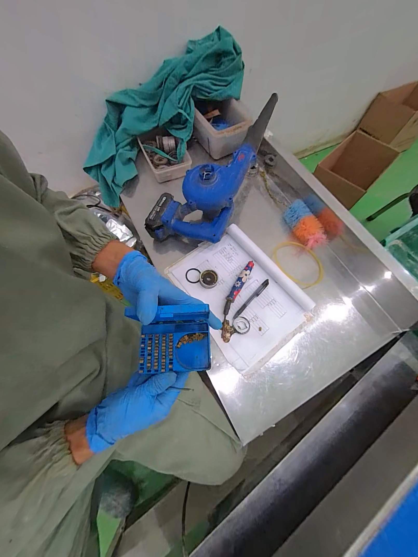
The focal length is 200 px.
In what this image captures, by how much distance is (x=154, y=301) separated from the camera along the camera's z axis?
0.242m

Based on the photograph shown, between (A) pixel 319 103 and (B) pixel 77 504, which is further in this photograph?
(A) pixel 319 103

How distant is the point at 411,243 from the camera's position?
76.3 centimetres

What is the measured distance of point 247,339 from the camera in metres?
0.473

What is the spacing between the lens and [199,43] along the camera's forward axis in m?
0.591

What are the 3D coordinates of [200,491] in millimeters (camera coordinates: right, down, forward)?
(-28, 710, 672)

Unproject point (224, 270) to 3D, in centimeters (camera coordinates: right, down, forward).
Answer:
(4.2, -2.1, 54.4)

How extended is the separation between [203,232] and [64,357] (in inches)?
14.65

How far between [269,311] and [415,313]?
389mm

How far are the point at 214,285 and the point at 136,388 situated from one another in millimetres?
295

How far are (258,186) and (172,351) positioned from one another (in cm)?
59.5

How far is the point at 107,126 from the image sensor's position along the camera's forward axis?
63.2cm

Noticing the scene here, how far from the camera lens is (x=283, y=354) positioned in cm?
46.9

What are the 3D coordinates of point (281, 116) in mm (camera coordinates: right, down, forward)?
(330, -740, 922)

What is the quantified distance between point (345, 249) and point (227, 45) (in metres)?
0.667

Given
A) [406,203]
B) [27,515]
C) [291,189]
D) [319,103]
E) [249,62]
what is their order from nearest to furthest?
1. [27,515]
2. [291,189]
3. [249,62]
4. [319,103]
5. [406,203]

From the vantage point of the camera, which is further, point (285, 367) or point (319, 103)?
point (319, 103)

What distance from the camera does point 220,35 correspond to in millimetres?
563

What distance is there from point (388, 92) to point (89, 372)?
202.3cm

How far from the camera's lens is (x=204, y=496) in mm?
659

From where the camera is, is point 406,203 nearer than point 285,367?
No

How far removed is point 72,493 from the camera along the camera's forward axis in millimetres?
321

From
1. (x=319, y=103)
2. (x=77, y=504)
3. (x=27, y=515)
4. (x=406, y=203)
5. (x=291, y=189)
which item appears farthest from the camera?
(x=406, y=203)
